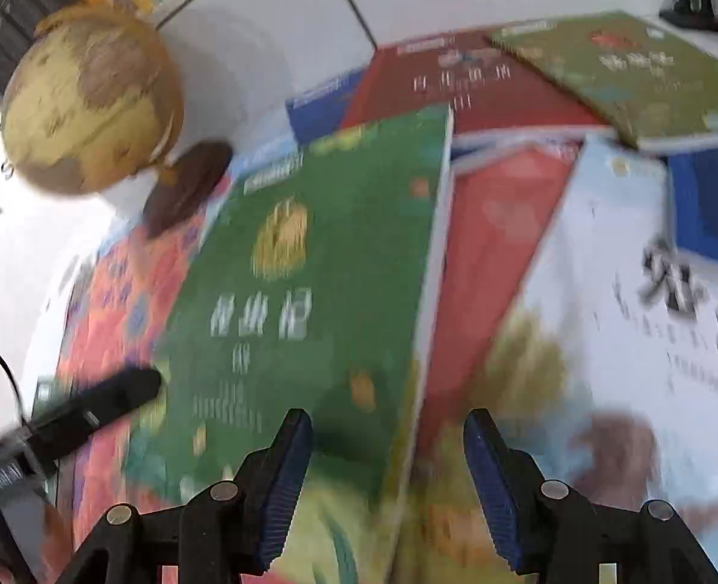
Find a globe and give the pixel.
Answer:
(86,103)

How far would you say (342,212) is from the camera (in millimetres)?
175

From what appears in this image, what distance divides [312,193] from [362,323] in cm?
9.0

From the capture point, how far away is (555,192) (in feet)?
0.497

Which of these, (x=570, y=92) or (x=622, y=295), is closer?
(x=622, y=295)

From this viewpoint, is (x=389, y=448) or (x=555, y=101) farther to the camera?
(x=555, y=101)

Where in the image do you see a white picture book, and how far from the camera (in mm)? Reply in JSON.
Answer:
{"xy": [682, 332], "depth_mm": 99}

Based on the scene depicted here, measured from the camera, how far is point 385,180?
0.564 feet

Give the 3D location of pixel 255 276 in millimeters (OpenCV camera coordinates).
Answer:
(-53, -9, 186)

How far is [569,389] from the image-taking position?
0.111 metres

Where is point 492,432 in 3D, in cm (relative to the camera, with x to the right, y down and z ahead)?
(3.7, 3.9, 9.4)

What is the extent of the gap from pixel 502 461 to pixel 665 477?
6.8 cm

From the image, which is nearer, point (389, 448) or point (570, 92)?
point (389, 448)

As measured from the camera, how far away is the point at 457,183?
0.174 m

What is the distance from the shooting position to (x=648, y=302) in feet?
0.361

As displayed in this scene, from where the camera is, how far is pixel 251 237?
0.675 feet

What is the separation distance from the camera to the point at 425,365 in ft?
0.413

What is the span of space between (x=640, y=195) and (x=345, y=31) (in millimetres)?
323

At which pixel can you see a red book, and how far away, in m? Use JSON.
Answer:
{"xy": [453, 85], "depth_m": 0.222}

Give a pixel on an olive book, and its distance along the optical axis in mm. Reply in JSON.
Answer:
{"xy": [640, 79], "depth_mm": 156}

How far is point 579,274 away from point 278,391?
13.0 centimetres
